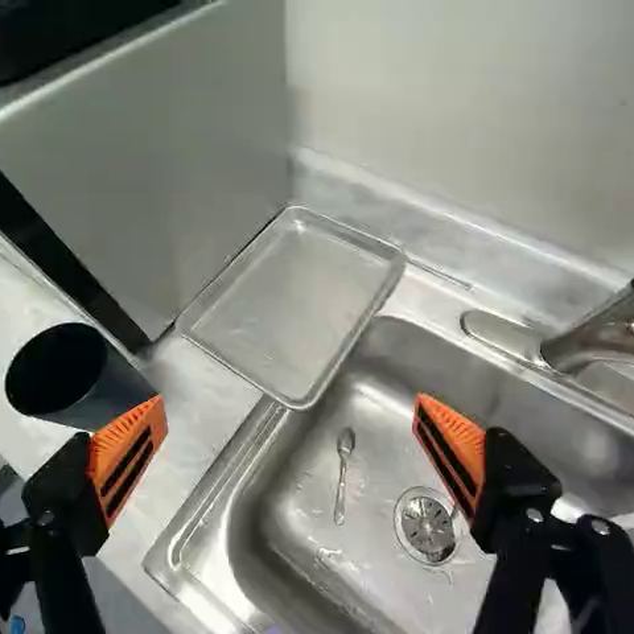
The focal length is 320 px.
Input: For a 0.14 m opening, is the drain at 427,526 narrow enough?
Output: yes
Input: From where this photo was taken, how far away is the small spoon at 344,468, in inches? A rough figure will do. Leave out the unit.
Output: 23
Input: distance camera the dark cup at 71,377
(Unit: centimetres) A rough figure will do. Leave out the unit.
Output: 35
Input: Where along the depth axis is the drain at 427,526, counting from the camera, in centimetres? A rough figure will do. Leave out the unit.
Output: 54
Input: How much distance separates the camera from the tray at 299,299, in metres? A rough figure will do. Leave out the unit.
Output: 0.51
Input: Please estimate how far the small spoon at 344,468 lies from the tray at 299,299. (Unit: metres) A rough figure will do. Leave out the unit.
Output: 0.32
